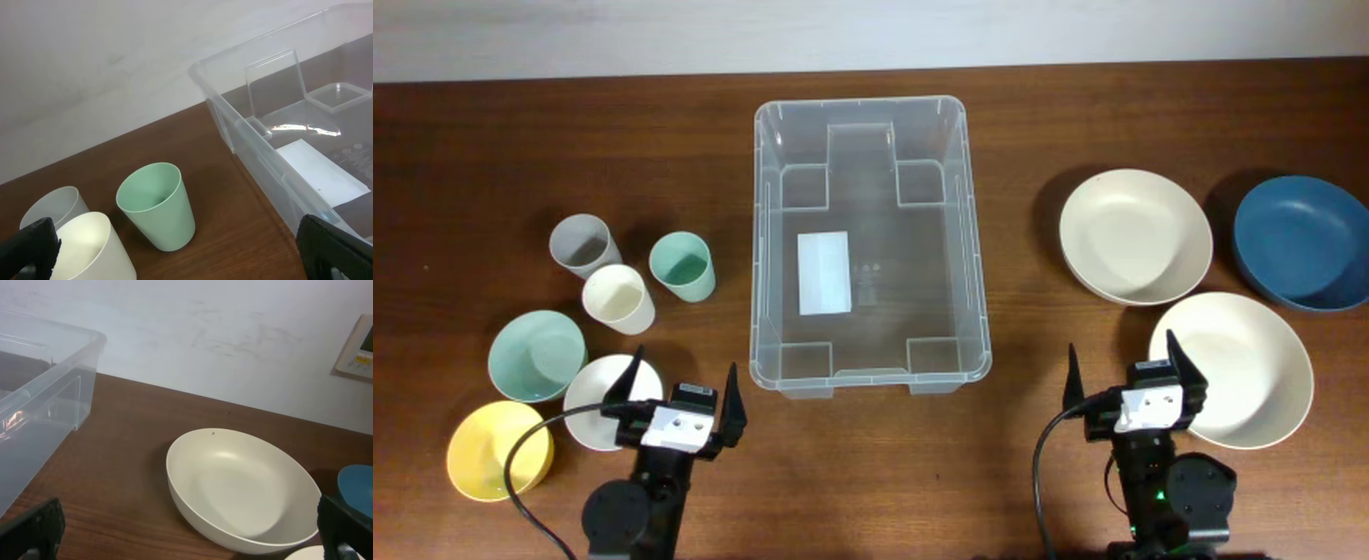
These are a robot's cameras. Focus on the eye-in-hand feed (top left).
**Question:** How should I move, left or right, to get my gripper in line with the grey cup near (51, 210)? Format: JSON
**Answer:** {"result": "left"}

**Question:** Compute the lateral displacement of the cream cup near (90, 249) from the center of the fingertips. [mm] Format: JSON Positive means right.
**Answer:** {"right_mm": -102}

**Question:** Along the tool's pointing axis, how far past the tip is the cream cup near (90, 249) in mm? Format: JSON
**Answer:** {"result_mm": 132}

